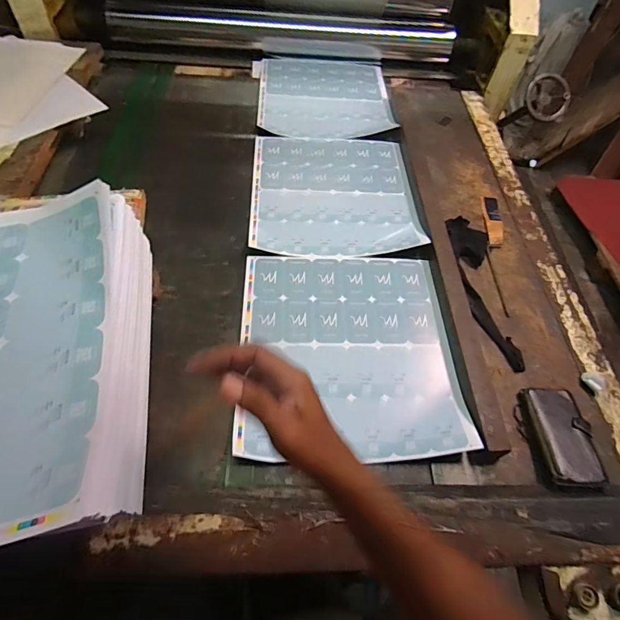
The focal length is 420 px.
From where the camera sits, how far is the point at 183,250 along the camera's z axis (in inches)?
32.09

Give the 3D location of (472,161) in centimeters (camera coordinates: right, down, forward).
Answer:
(41.0, -37.4, 104.9)

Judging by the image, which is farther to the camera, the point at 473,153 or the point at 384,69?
the point at 384,69

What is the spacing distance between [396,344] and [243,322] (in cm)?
27.0

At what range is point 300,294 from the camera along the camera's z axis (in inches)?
30.41

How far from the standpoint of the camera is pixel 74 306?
0.425 m

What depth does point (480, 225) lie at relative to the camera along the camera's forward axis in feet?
2.990

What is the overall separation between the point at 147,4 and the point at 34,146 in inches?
25.39

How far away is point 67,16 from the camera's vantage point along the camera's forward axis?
116.3 cm

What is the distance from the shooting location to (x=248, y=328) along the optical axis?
724 mm

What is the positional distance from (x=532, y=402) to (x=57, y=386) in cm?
65.5

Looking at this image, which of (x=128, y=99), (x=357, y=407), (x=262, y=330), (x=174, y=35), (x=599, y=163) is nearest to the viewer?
(x=357, y=407)

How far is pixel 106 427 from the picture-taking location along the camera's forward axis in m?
0.380

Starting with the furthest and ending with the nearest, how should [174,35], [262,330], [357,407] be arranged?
1. [174,35]
2. [262,330]
3. [357,407]

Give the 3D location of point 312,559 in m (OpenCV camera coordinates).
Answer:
(0.004, 0.316, 0.527)

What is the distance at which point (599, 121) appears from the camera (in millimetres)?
2081

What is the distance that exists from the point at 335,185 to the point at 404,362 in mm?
462

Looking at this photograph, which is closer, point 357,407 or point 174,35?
point 357,407

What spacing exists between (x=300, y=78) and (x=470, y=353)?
956 millimetres

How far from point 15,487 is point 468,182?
1.013 metres

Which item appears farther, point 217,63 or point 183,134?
point 217,63

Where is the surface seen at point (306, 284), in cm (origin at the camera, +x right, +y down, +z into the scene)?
(-0.7, -4.9, 78.5)

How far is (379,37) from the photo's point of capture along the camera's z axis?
1315 millimetres
